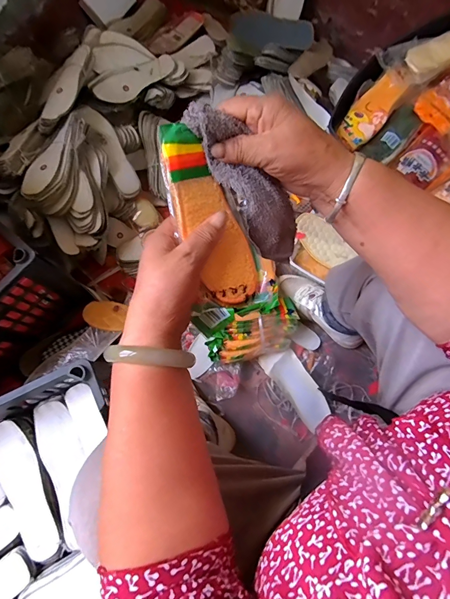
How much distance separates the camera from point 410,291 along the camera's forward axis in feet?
1.01

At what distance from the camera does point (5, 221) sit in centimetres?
72.7

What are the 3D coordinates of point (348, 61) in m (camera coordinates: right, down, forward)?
(0.375, -0.722, 1.023)

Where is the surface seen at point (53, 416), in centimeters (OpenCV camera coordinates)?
(-29.7, 20.4, 58.5)

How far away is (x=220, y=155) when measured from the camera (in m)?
0.29

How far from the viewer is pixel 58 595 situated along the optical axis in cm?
50.8

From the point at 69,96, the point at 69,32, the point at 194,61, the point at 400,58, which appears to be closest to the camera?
the point at 400,58

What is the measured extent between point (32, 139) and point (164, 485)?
80.5 cm

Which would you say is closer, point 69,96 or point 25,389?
point 25,389

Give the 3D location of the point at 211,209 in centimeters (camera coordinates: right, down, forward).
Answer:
(-1.2, -8.1, 30.3)

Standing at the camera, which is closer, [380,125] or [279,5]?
[380,125]

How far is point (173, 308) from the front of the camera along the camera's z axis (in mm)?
269

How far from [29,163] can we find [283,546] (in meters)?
0.82

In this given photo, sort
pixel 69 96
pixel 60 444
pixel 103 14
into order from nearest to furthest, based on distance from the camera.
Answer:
pixel 60 444
pixel 69 96
pixel 103 14

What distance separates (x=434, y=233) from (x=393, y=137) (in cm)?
44.0

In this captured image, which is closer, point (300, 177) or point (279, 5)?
point (300, 177)

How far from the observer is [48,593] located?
1.667 feet

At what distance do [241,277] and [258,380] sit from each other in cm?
52.2

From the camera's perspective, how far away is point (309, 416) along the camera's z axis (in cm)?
75.0

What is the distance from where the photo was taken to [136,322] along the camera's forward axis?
0.27 meters

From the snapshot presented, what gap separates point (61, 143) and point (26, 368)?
508 millimetres

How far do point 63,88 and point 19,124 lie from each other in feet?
0.54

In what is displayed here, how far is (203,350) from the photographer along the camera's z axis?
0.80 meters
